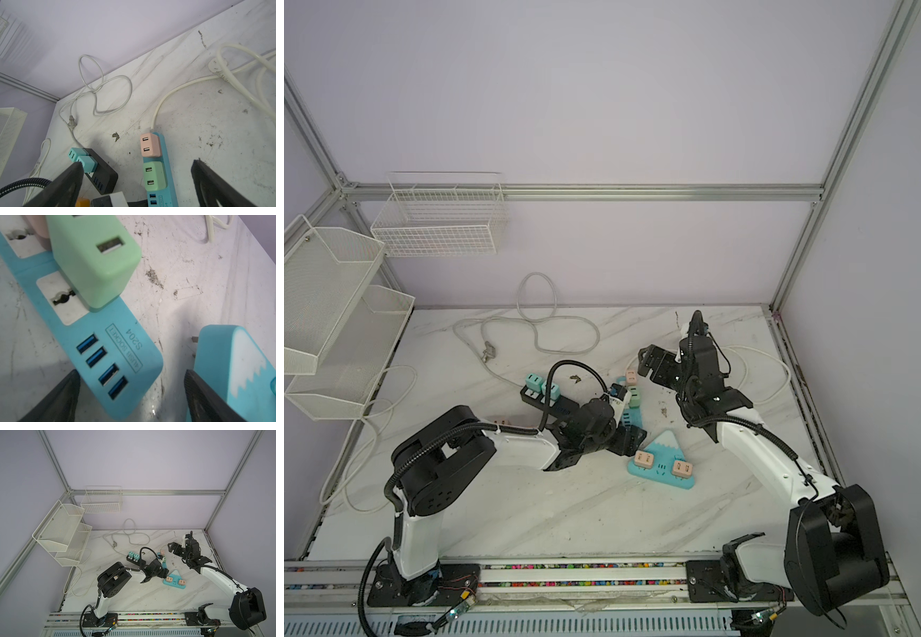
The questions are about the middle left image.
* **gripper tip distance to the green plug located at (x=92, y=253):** 8.2cm
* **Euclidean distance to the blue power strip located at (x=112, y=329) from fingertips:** 3.7cm
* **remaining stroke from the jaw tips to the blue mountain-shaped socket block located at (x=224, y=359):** 0.9cm
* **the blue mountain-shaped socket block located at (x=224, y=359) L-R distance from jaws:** 6.9cm right
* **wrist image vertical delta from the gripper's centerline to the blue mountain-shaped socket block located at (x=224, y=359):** 0.6cm up
